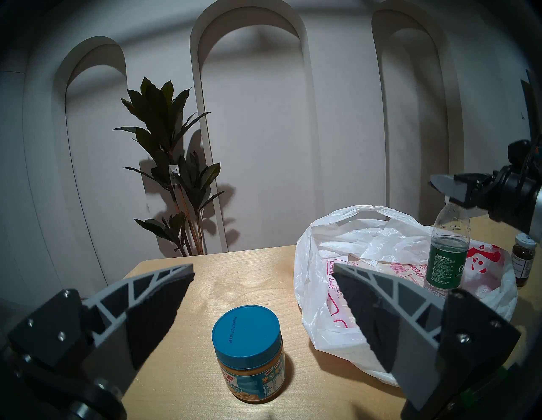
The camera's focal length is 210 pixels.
**Question:** Could you tell me how long the blue-lidded jar near (247, 339) is in the real world in centimeters? Return JSON.
**Answer:** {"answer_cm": 10.8}

**Question:** In this image, which is closer: the blue-lidded jar near (247, 339) or the bottle near (450, 236)? Return JSON.
**Answer:** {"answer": "blue-lidded jar"}

**Question:** Depth reading at the bag near (349, 235) in centimeters? Return JSON.
**Answer:** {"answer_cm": 47.7}

